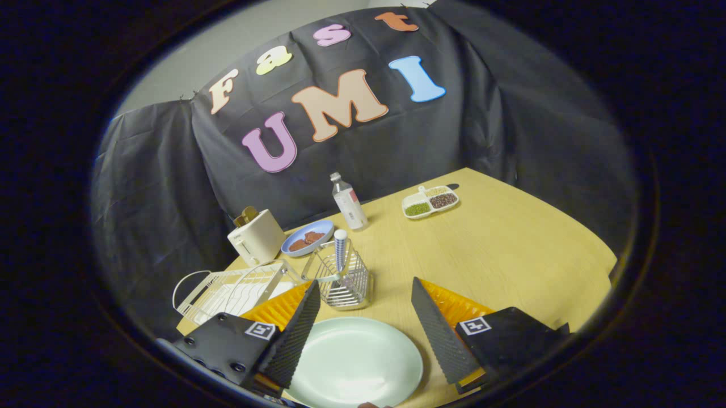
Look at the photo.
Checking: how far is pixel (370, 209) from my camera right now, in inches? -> 25.3
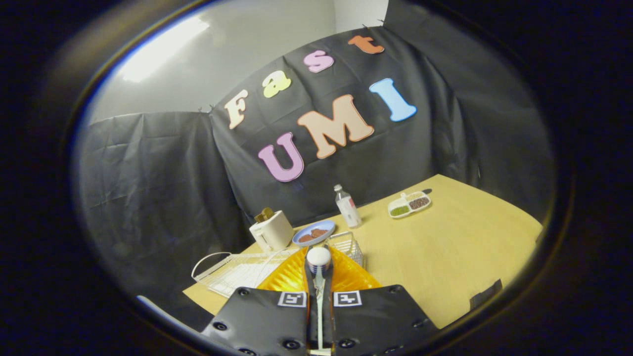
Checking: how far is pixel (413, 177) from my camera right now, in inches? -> 29.0
